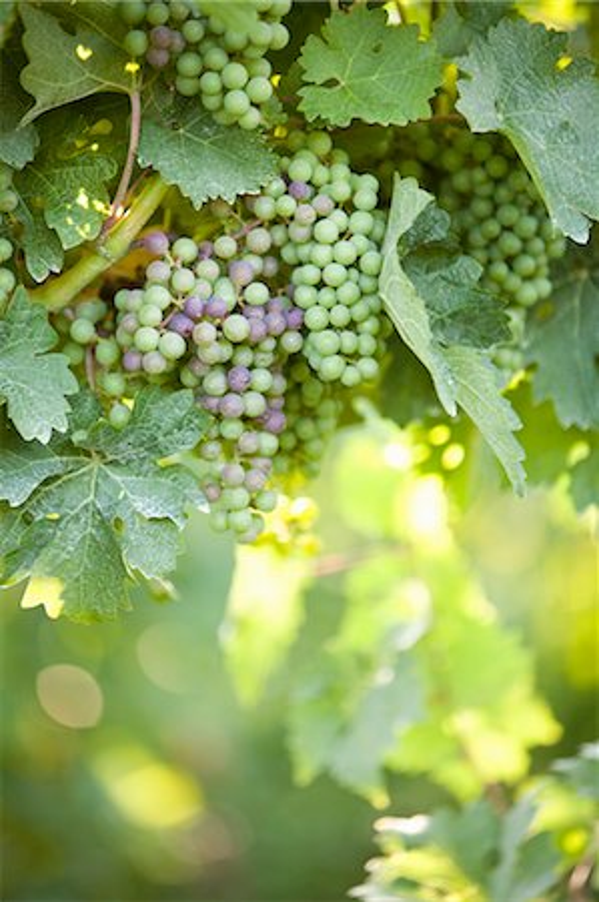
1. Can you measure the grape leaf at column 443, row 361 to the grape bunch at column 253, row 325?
Approximately 79 millimeters
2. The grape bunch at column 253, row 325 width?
Approximately 103 millimeters
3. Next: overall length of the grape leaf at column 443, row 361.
Approximately 135 millimeters
